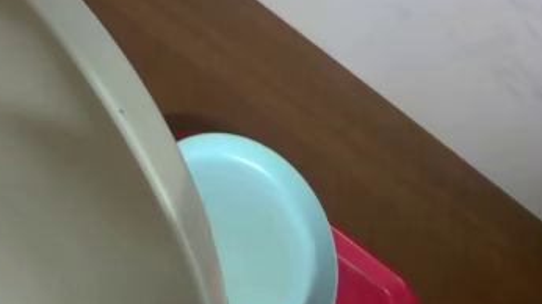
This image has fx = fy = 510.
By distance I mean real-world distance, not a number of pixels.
Q: Distance from the spot at pixel (102,271) to the spot at pixel (43,72)?
A: 49 mm
Q: Give me the direct distance from the spot at pixel (527,36) to the spot at pixel (204,146).
A: 382 mm
Q: what is distance between the spot at pixel (506,232) and the spot at pixel (417,77)
A: 245 mm
Q: How far from the camera would you say the spot at pixel (506,232) is?
A: 698 mm
Q: Which object lies further away from the lens, the spot at pixel (102,271) or the spot at pixel (458,33)?
A: The spot at pixel (458,33)
Q: Which one is less deep in the scene, the spot at pixel (43,72) or the spot at pixel (417,77)?
A: The spot at pixel (43,72)
Q: In terms of depth, which comes first from the camera: the spot at pixel (204,146) or the spot at pixel (527,36)?
A: The spot at pixel (204,146)
